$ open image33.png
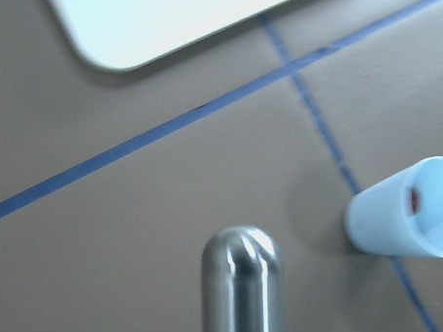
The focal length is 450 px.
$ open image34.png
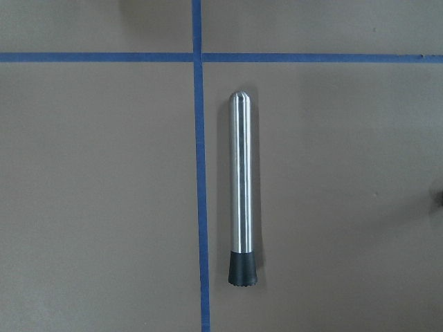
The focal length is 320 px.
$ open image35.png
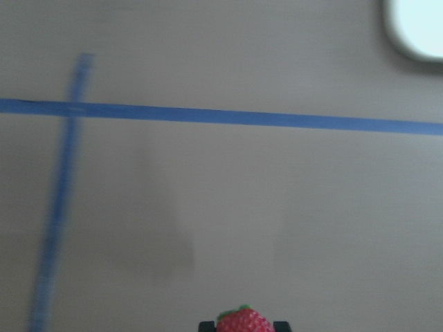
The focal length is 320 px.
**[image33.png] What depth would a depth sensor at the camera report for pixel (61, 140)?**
33.2 cm

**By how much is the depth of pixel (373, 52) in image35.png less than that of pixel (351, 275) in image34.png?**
13.1 cm

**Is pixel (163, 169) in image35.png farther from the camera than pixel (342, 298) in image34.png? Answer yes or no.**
no

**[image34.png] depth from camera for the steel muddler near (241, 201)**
34.8 cm

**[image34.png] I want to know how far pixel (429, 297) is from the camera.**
39.5 cm

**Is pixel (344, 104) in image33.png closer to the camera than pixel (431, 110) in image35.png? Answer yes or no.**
no

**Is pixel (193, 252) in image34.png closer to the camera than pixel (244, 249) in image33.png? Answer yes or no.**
no

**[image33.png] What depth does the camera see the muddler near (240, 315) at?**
11.3 cm

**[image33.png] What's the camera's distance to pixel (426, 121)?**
48.2 cm

